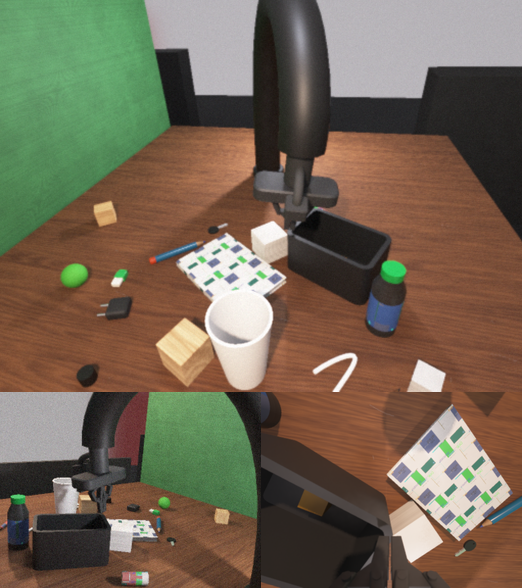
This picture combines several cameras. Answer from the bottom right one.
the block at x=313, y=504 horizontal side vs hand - Left.
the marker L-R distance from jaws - 20.1 centimetres to the right.
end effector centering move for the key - 15.2 centimetres to the right, then 9.8 centimetres down.
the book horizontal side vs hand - Right.
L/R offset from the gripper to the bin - 10.9 centimetres to the left.
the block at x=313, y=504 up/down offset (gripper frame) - 1.5 centimetres up.
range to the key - 22.1 centimetres.
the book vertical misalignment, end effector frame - 4.6 centimetres up.
